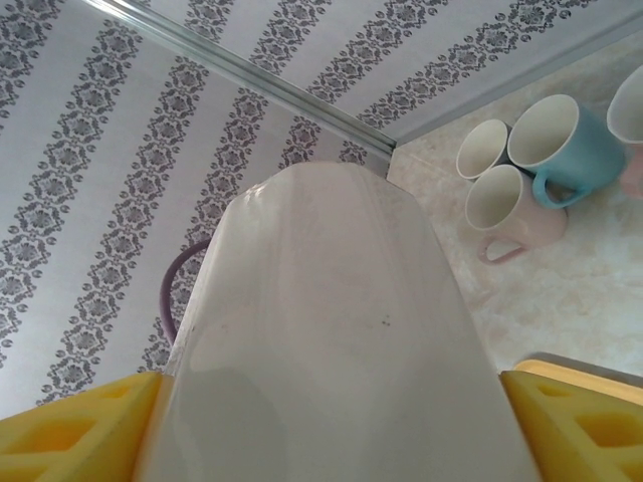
### What's the depth to the spot at pixel (290, 140)?
(a) 209.5 cm (b) 88.8 cm (c) 321.7 cm (d) 136.4 cm
(b) 88.8 cm

### Need depth of the spot at pixel (478, 113) from the camera.
(a) 128.4 cm (b) 69.2 cm
(b) 69.2 cm

### In this picture, how far from the camera is the spot at pixel (48, 306)?
(a) 67.2 cm (b) 146.6 cm
(a) 67.2 cm

### The spot at pixel (279, 244) is how far from the camera?
(a) 5.6 cm (b) 3.2 cm (c) 9.9 cm (d) 17.3 cm
(c) 9.9 cm

### Can you estimate how far the spot at pixel (537, 328) is from the spot at pixel (478, 113)?
(a) 40.2 cm (b) 75.3 cm
(a) 40.2 cm

### Need depth of the spot at pixel (537, 328) from the camera.
(a) 93.6 cm (b) 46.5 cm (c) 66.0 cm
(b) 46.5 cm

